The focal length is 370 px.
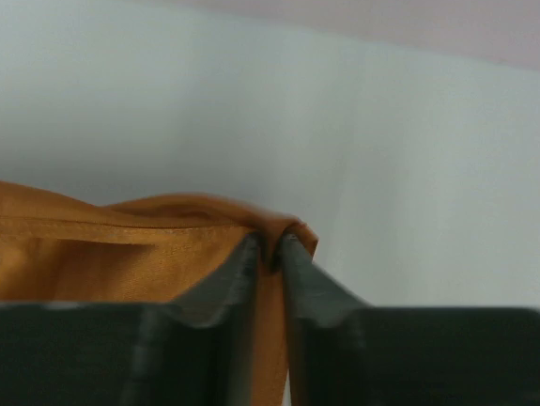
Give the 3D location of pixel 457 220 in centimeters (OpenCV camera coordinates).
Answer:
(19.6, 1.8, 38.9)

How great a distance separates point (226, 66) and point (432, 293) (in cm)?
33.2

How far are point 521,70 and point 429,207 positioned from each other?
0.587 ft

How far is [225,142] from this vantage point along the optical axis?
1.348ft

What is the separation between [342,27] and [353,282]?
261 millimetres

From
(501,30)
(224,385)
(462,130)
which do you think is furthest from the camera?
(462,130)

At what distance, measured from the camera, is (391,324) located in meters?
0.035

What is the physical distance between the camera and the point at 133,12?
41.8 centimetres

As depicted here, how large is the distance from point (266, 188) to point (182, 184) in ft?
0.294

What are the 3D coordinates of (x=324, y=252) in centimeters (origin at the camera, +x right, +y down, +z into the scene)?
(5.5, 5.1, 38.4)

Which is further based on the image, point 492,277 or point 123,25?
point 123,25

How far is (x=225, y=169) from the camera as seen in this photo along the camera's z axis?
0.403 m

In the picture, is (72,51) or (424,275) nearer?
(424,275)

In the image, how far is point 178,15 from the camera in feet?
1.345

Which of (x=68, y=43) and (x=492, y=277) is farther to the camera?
(x=68, y=43)

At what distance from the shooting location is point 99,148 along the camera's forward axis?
1.352 feet

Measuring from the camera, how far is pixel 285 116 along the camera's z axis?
0.417m

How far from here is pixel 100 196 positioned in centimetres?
39.9

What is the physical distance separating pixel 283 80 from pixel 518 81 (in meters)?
0.262

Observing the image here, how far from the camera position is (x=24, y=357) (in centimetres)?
3.4

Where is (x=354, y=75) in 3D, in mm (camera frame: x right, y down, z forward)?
(97, -146, 426)

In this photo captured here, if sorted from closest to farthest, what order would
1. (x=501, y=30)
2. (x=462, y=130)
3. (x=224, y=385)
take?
(x=224, y=385)
(x=501, y=30)
(x=462, y=130)

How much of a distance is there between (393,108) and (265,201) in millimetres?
179
